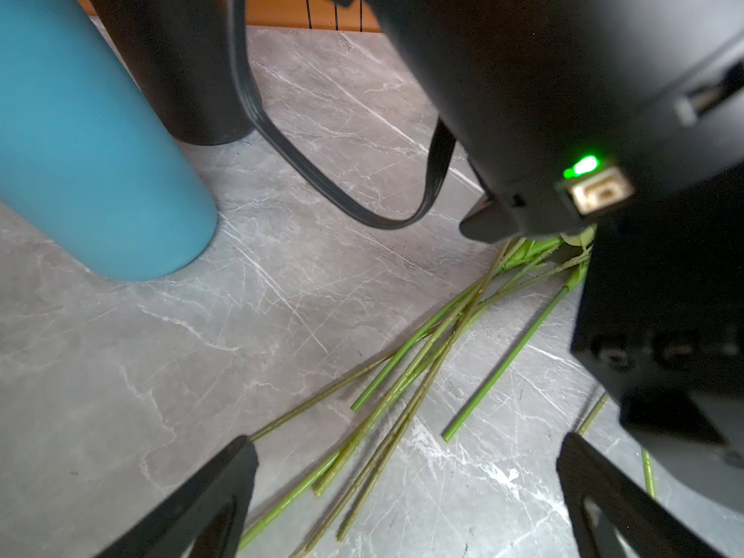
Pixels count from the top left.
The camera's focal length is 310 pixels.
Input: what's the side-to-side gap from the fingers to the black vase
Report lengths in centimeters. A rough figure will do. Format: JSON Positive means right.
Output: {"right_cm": -18}
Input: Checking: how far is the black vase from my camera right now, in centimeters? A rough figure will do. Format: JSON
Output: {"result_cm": 23}
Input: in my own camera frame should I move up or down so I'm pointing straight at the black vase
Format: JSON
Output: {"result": "up"}
